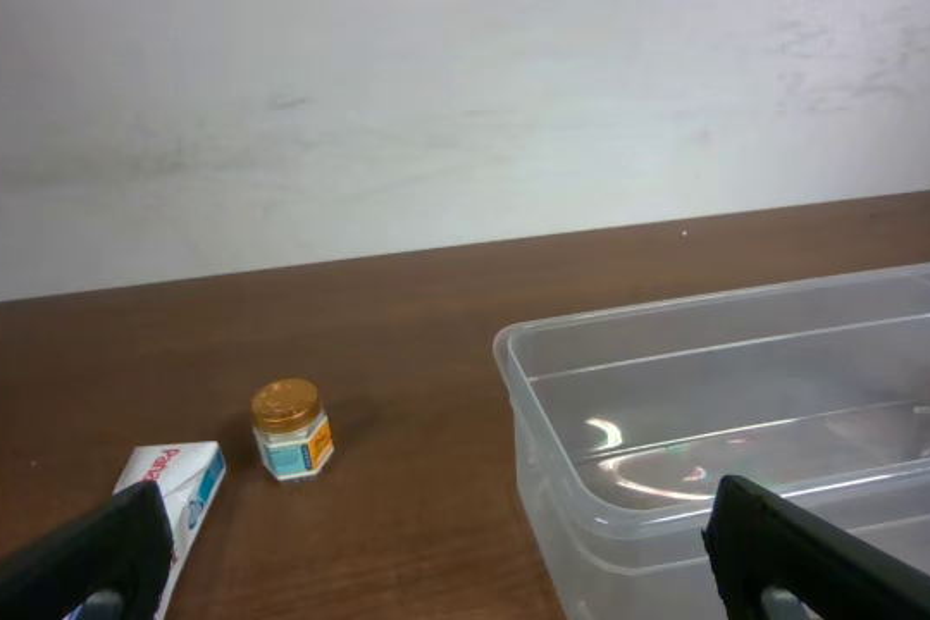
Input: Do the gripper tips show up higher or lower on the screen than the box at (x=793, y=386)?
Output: The gripper tips are lower in the frame.
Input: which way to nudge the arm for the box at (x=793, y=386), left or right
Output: That's right.
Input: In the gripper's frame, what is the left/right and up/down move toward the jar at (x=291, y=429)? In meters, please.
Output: Shift 0.087 m left and 0.128 m down.
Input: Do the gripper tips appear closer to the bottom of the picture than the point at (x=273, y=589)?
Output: No.
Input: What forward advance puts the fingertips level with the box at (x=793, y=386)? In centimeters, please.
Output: 21.1 cm more.
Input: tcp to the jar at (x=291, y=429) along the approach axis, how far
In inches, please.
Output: Close to 7.3 in.
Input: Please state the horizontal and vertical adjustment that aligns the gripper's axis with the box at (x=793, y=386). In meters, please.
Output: It's 0.210 m right and 0.116 m down.
